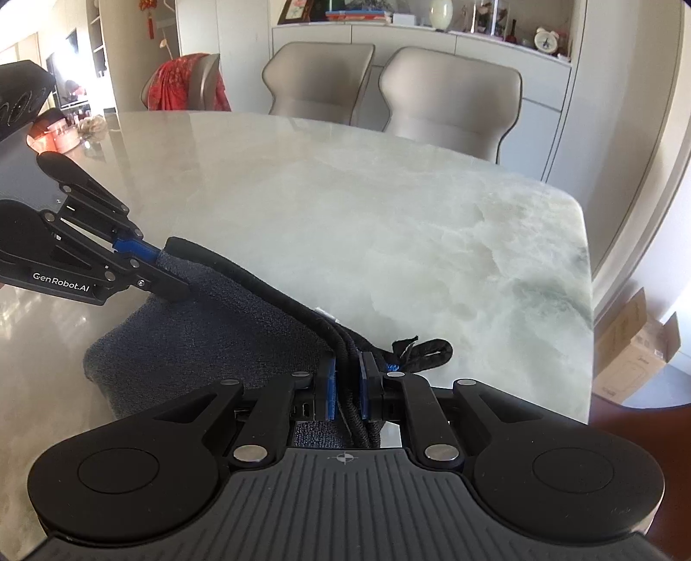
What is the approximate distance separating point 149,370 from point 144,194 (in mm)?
340

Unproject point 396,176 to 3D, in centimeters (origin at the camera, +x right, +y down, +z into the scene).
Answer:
(6.4, -14.0, 39.8)

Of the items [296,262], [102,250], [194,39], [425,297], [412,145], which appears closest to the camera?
[102,250]

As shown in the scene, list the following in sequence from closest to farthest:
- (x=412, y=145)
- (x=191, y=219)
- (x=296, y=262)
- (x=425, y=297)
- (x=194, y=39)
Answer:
(x=425, y=297)
(x=296, y=262)
(x=191, y=219)
(x=412, y=145)
(x=194, y=39)

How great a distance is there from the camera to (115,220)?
0.567ft

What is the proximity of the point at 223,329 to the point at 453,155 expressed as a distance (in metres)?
0.439

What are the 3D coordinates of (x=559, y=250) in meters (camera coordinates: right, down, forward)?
(0.238, -0.039, 0.304)

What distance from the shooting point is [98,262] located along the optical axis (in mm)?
140

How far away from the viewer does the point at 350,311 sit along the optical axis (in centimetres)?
24.5

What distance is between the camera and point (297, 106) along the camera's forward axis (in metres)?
1.112

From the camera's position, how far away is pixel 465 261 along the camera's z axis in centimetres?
28.7

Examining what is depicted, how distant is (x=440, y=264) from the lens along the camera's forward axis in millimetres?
283

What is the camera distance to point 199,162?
44.1cm

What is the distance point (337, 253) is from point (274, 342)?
141mm

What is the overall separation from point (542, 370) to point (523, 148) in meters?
1.090

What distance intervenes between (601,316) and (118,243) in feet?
4.487

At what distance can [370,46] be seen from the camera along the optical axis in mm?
884

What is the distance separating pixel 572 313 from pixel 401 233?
184 millimetres

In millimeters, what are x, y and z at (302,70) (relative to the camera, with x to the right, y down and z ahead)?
(-165, -800, 1005)

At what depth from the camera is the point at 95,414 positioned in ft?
0.554

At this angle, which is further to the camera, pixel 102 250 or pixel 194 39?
pixel 194 39

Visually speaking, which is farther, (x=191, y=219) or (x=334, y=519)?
(x=191, y=219)

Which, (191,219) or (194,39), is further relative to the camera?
(194,39)
